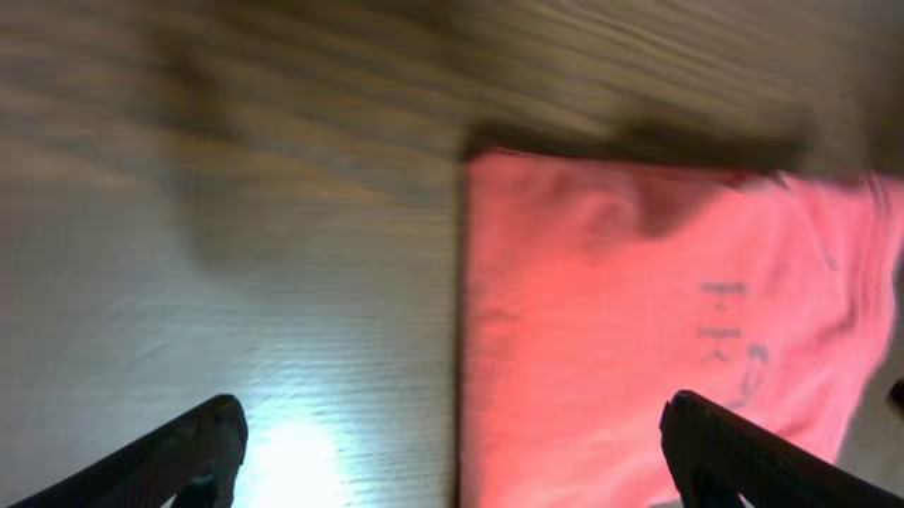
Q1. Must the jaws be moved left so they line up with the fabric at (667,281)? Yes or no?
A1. No.

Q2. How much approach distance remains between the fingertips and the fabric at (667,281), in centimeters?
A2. Around 14cm.

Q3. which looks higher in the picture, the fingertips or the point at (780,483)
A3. The fingertips.

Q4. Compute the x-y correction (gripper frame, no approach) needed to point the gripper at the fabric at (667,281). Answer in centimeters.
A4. Right 11cm, down 5cm.

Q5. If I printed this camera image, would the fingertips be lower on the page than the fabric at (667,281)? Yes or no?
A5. Yes.

